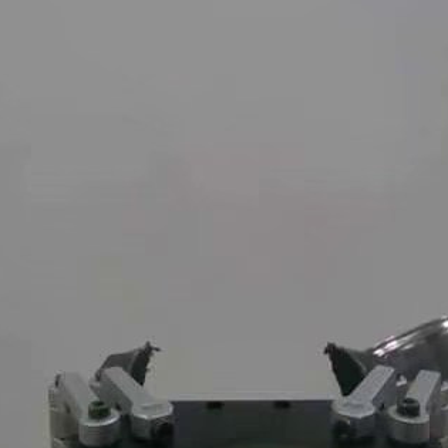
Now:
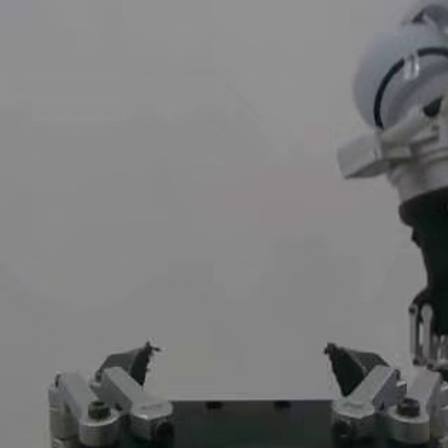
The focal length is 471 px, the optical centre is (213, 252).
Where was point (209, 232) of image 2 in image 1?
[197, 187]
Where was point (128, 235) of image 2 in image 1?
[116, 188]
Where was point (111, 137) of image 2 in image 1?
[100, 88]
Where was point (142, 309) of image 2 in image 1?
[130, 261]
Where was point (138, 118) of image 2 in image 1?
[127, 70]
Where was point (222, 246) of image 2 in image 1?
[209, 201]
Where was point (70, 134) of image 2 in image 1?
[58, 84]
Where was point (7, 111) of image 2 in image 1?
out of view
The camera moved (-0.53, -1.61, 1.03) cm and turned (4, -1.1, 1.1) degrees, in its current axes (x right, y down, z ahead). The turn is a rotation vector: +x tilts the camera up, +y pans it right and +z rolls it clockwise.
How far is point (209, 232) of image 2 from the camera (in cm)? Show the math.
In image 1: (197, 187)
Lens distortion: small
With the camera's turn undone = (197, 187) rotated by (-4, 1.1, -1.1) degrees = (205, 220)
Disparity in y = 220 - 232 = -12 px
Pixels from centre = 220 - 252 = -32 px
Depth = (focal length × move down - pixels from centre × move ahead) / disparity = (471 × (-1.61) - (-32) × 1.03) / (-12) = (-758.31 - (-32.96)) / (-12) = -725.35 / (-12) = 60.4 cm
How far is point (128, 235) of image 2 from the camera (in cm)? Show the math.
In image 1: (116, 188)
Lens distortion: small
With the camera's turn undone = (116, 188) rotated by (-4, 1.1, -1.1) degrees = (125, 223)
Disparity in y = 223 - 235 = -12 px
Pixels from centre = 223 - 252 = -29 px
Depth = (focal length × move down - pixels from centre × move ahead) / disparity = (471 × (-1.61) - (-29) × 1.03) / (-12) = (-758.31 - (-29.87)) / (-12) = -728.44 / (-12) = 60.7 cm
